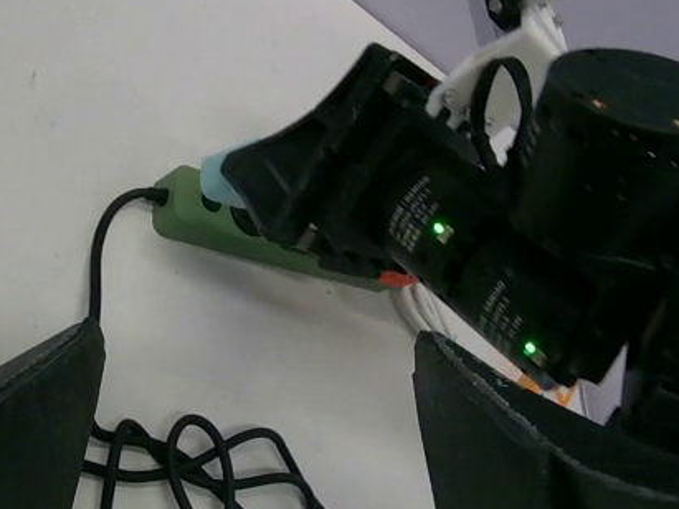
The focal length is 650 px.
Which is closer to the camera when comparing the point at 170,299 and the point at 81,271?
the point at 81,271

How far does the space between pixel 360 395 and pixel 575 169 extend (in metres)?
0.377

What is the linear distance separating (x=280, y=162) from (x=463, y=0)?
1.769ft

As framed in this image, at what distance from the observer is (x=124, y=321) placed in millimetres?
410

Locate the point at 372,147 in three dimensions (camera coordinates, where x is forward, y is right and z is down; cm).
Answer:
(29.1, 1.4, -4.7)

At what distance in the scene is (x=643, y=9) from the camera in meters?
0.785

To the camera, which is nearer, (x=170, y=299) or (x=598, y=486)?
(x=598, y=486)

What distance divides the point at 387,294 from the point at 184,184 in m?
0.248

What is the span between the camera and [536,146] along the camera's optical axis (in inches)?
8.66

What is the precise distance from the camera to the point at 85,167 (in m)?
0.425

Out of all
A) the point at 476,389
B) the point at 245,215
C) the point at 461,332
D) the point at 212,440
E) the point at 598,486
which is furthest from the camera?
the point at 461,332

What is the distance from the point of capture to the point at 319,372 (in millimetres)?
523

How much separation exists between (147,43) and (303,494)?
0.365 m

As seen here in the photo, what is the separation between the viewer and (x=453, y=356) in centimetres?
12.5

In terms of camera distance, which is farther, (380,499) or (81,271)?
(380,499)

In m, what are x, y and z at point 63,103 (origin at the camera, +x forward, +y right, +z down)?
(0.428, -0.189, -0.104)

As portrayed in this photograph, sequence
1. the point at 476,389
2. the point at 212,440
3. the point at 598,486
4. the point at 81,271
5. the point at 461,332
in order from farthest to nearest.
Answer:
1. the point at 461,332
2. the point at 212,440
3. the point at 81,271
4. the point at 476,389
5. the point at 598,486

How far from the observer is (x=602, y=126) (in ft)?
0.645

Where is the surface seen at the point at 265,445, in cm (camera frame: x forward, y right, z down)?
(45.8, -5.4, 13.7)

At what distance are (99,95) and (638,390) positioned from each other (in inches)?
15.32

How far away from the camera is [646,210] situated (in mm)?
206

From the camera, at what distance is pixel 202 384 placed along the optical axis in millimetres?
438

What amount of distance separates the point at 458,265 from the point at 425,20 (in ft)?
1.958
